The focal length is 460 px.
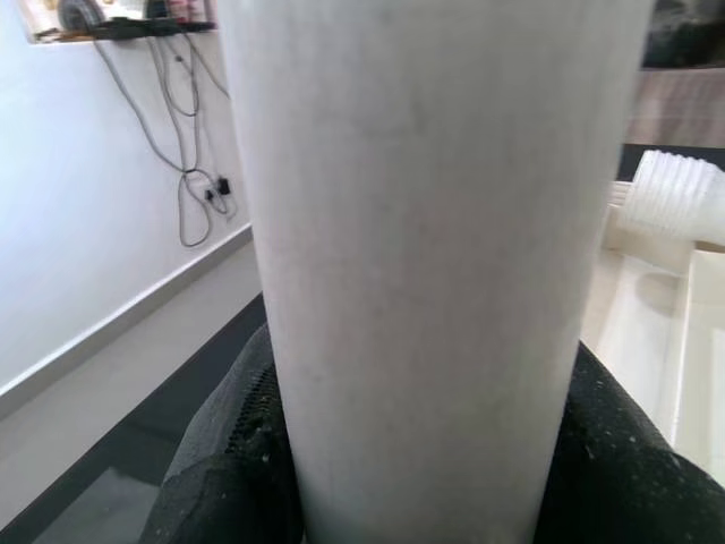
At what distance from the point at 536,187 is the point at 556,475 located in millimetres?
40

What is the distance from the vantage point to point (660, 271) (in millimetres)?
269

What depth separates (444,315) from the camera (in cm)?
5.0

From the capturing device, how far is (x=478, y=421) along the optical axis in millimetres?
52

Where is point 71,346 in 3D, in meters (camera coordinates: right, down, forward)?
(-0.780, 0.209, 1.219)

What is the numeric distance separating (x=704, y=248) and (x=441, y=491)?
0.273 meters

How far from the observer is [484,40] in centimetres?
3.9

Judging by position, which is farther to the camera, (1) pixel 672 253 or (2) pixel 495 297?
(1) pixel 672 253

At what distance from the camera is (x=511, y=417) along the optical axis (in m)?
0.053

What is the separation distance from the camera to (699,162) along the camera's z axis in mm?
252

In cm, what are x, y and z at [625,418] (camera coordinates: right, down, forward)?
(3.5, 2.0, 6.0)

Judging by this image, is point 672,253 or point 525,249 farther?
point 672,253

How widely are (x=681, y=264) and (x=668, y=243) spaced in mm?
14

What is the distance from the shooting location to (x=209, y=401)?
0.066 metres

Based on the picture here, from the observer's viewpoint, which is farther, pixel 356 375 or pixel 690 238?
pixel 690 238

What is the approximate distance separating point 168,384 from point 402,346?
0.774ft

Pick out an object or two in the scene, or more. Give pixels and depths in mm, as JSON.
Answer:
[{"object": "leg", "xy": [431, 226], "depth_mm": 46}]

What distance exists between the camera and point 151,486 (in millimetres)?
199
